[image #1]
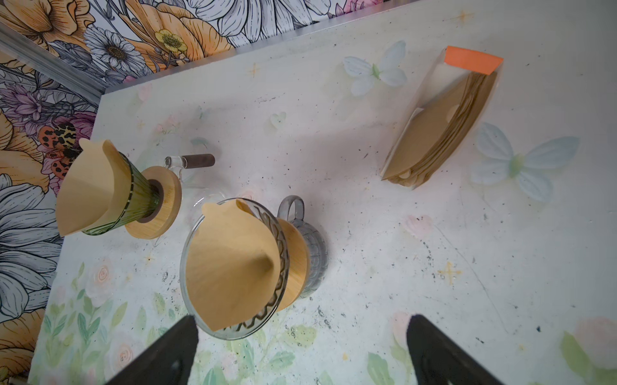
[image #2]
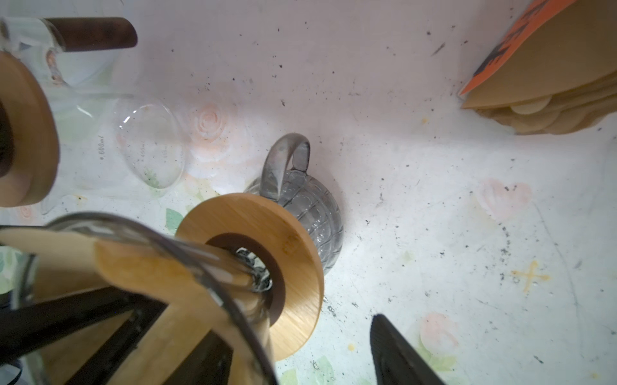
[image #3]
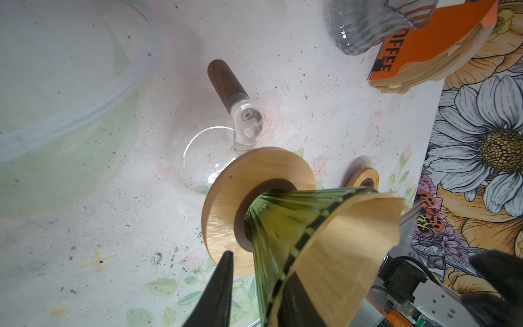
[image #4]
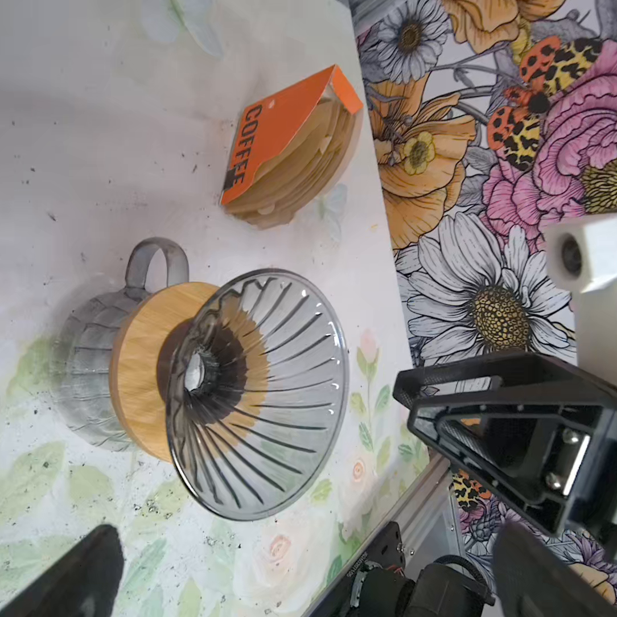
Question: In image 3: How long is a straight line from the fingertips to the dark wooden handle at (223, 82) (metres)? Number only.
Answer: 0.13

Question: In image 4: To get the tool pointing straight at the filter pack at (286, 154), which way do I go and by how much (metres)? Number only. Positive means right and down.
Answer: (-0.02, -0.06)

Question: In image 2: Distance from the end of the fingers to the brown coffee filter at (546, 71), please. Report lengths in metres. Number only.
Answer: 0.19

